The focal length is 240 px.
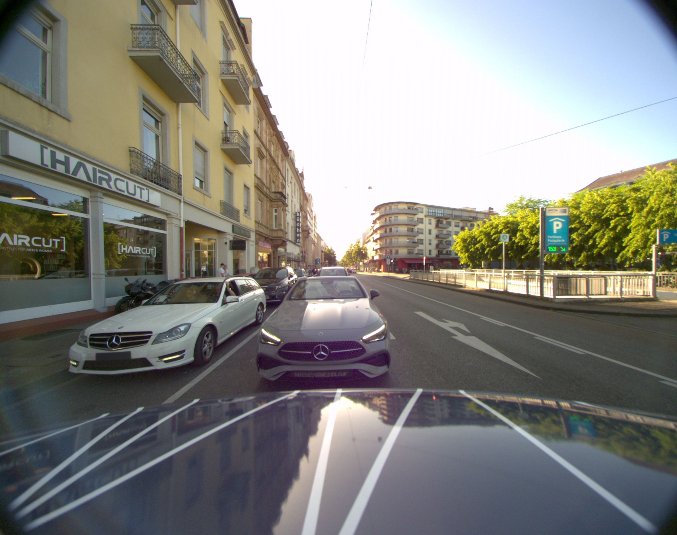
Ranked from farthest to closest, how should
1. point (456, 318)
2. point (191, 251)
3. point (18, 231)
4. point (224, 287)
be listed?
1. point (191, 251)
2. point (18, 231)
3. point (456, 318)
4. point (224, 287)

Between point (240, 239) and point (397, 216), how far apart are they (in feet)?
168

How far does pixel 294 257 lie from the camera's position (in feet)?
118

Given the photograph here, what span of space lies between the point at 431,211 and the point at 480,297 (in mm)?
57540

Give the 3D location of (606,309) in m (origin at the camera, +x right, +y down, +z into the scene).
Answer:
(9.62, 1.41, 8.59)

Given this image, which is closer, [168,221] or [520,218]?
[168,221]

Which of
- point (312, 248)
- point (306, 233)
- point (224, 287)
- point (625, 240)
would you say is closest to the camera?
point (224, 287)

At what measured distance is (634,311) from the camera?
26.6 ft

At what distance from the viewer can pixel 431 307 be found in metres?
9.69

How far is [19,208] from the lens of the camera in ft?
17.0

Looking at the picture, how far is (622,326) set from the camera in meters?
6.72

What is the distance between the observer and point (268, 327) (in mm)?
3466

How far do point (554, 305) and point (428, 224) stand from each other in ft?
194

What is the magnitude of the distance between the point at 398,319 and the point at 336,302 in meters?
3.26

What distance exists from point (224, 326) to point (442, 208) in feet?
235

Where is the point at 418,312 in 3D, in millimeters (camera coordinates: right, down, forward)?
(2821, 1515, 8547)

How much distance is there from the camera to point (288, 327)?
3.30 m

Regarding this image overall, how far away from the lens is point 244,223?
16871 mm

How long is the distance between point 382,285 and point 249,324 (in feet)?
53.1

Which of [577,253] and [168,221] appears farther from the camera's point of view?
[577,253]

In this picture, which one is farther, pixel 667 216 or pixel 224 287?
pixel 667 216

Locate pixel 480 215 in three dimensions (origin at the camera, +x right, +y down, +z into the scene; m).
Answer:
(43.13, -16.84, 72.97)

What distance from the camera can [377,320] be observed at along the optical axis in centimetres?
391
